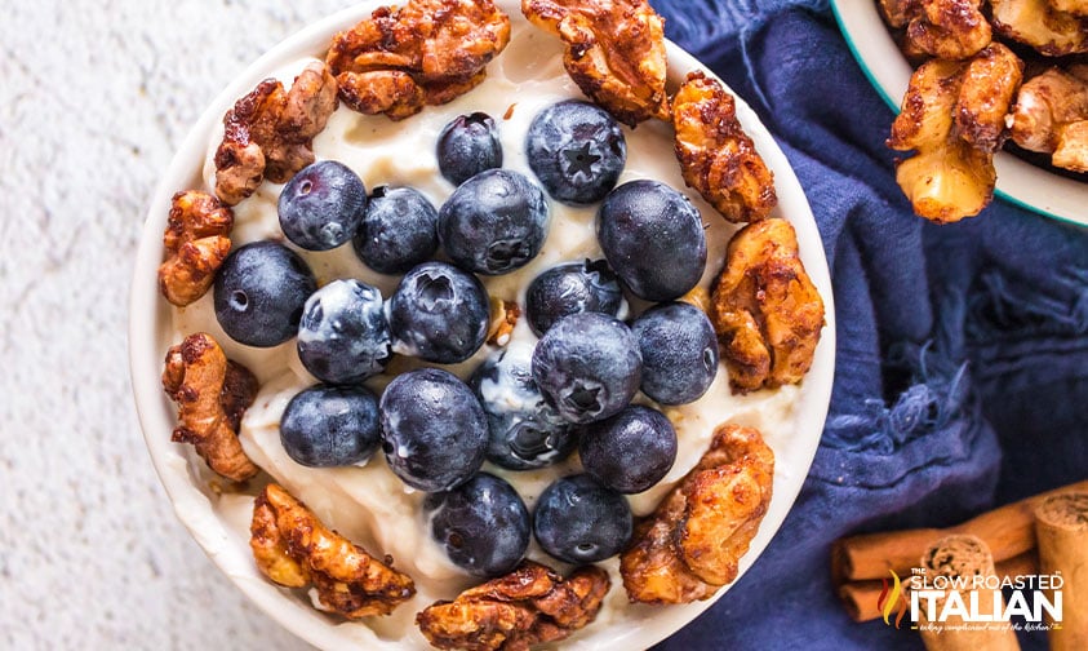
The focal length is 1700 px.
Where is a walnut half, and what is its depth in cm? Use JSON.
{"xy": [765, 308], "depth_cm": 25.1}
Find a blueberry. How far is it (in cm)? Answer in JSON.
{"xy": [519, 412], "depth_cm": 24.4}
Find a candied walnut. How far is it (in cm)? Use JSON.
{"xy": [702, 522], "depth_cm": 24.5}
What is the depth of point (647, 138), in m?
0.259
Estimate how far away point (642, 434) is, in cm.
24.2
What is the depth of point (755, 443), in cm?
25.2
